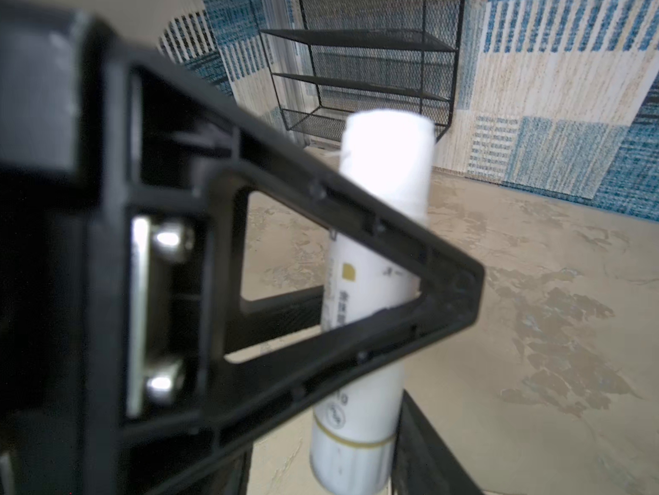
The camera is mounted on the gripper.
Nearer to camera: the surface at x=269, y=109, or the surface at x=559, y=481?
surface at x=559, y=481

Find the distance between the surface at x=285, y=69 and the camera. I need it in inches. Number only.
27

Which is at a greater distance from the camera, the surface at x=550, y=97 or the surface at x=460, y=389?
surface at x=550, y=97

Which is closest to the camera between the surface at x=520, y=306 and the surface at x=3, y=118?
surface at x=3, y=118

